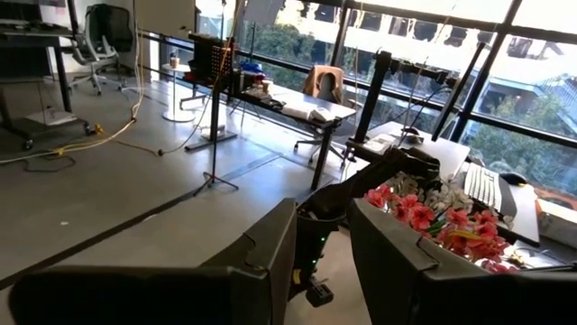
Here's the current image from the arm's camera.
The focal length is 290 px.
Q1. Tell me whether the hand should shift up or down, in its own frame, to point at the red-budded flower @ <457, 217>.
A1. down

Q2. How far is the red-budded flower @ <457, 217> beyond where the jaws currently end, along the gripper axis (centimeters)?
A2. 29.1

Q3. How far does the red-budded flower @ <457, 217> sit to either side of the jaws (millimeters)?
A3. right: 240

